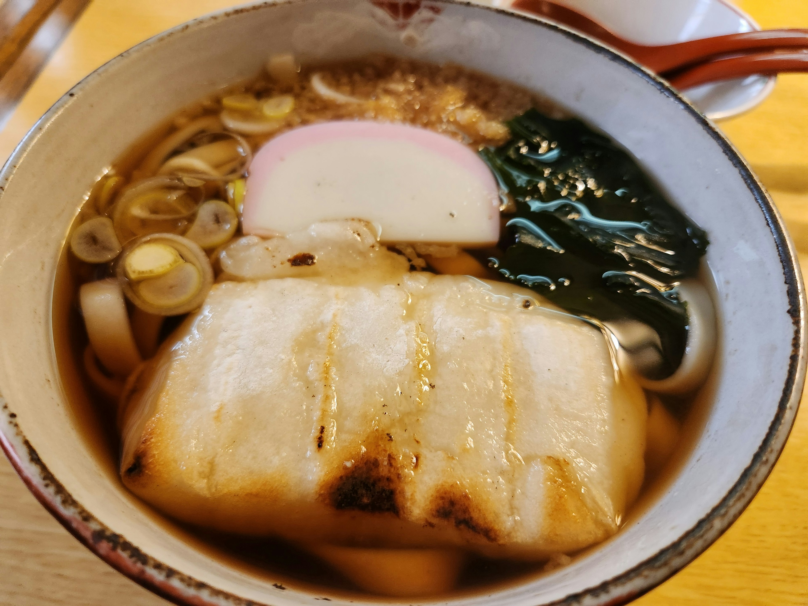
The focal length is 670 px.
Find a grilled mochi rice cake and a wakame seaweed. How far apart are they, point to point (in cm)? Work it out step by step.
Grilled mochi rice cake: at (383, 407), depth ≈ 12.0 cm
Wakame seaweed: at (591, 228), depth ≈ 15.5 cm
Offset in the image plane ≈ 5.9 cm
Depth offset = 15.5 - 12.0 = 3.5 cm
Straight-line distance = √(offset in the image plane² + depth offset²) = √(5.9² + 3.5²) = 6.9 cm
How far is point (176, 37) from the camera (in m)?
0.15
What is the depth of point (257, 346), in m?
0.12
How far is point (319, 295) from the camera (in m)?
0.13
